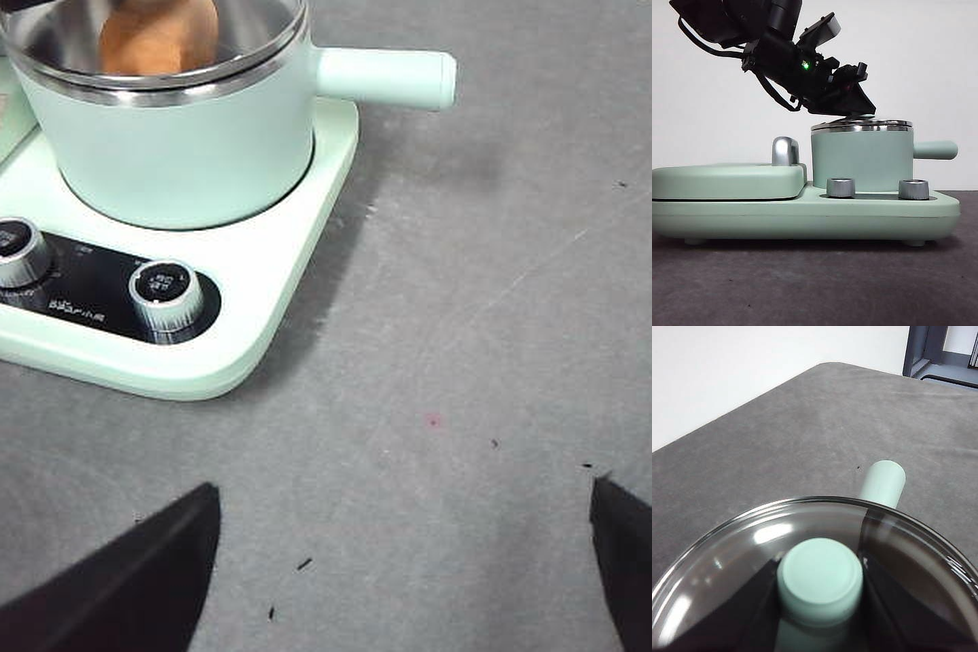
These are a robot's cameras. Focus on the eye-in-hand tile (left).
Operator: left/right + up/down from the tool axis to the potato at (157, 30)
Measure in inches.
Robot: 5.0 to the left and 3.5 up
Operator: if the hand moves 24in straight ahead, does it still fall short of the potato at (157, 30)
Robot: No.
